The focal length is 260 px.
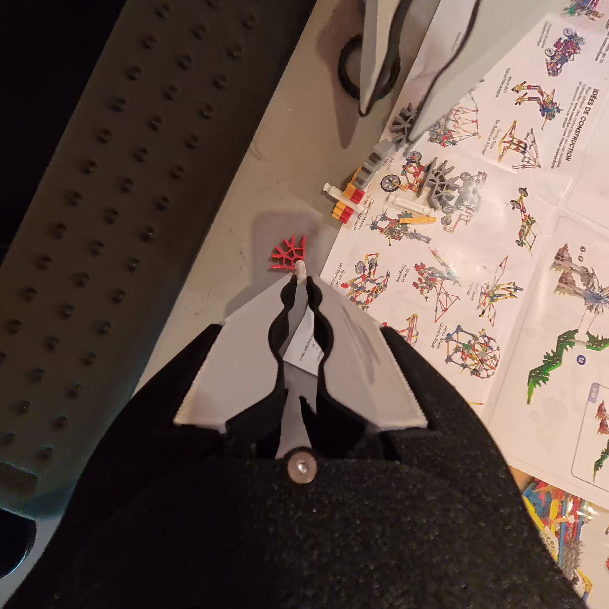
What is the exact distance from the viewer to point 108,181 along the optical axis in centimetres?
15.9

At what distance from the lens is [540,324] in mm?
183

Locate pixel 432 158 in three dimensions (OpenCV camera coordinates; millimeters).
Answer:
(95, -108, 189)

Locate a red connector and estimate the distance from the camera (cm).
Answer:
(288, 253), 18.5 cm

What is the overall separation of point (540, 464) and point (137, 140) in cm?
33.3

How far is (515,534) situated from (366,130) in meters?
0.222

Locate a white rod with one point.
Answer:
[300, 268]

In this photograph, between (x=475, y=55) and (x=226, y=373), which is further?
(x=475, y=55)

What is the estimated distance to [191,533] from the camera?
43 millimetres

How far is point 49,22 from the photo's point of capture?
0.158m

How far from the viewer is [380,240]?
0.616 ft

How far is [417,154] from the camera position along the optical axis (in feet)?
0.620

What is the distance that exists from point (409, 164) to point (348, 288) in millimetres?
103

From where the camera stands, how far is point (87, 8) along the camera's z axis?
0.176m

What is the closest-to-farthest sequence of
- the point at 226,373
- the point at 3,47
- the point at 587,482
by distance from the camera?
the point at 226,373 < the point at 3,47 < the point at 587,482

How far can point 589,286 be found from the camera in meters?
0.188

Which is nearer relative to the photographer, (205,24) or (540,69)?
(205,24)

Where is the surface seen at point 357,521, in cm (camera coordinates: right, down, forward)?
(0.9, 3.8, 4.4)

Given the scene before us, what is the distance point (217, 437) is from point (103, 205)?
0.171 metres
